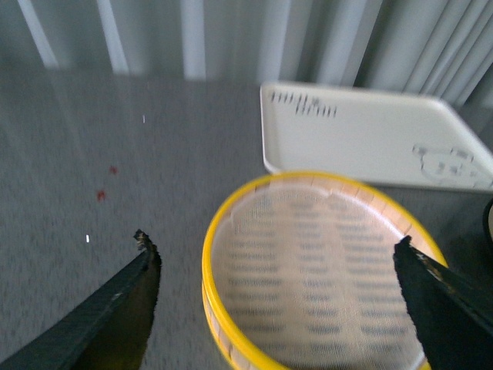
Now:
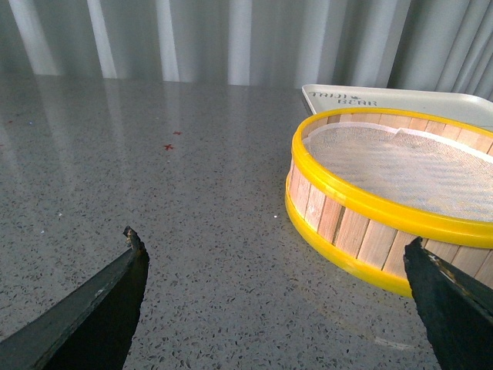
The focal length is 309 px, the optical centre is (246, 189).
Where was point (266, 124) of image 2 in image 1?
[211, 151]
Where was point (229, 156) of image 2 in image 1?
[161, 208]
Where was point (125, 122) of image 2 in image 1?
[59, 150]
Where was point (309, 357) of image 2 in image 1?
out of view
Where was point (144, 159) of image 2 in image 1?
[72, 217]
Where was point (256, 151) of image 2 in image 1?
[190, 200]
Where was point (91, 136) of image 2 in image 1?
[20, 178]
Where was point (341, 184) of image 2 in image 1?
[229, 326]
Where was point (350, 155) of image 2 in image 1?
[274, 227]
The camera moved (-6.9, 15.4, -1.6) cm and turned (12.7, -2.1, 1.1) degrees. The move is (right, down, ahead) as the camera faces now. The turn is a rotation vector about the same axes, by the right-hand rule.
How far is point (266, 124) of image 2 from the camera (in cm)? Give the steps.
Match in image 1: (211, 151)
Lens distortion: small
With the camera's turn undone = (211, 151) rotated by (-12.7, 2.1, -1.1) degrees = (222, 220)
Parallax in y = 220 - 124 = 96 px
Pixels from centre = 220 - 189 = 31 px
Depth = (focal length * move down - pixels from centre * move ahead) / parallax = (309 * 15.4 - 31 * (-1.6)) / 96 = (4758.6 - (-49.6)) / 96 = 4808.2 / 96 = 50.1 cm
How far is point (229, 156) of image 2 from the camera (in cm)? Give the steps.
Match in image 1: (161, 208)
Lens distortion: small
With the camera's turn undone = (161, 208) rotated by (-12.7, 2.1, -1.1) degrees = (171, 280)
Parallax in y = 280 - 156 = 124 px
Pixels from centre = 280 - 189 = 91 px
Depth = (focal length * move down - pixels from centre * move ahead) / parallax = (309 * 15.4 - 91 * (-1.6)) / 124 = (4758.6 - (-145.6)) / 124 = 4904.2 / 124 = 39.5 cm
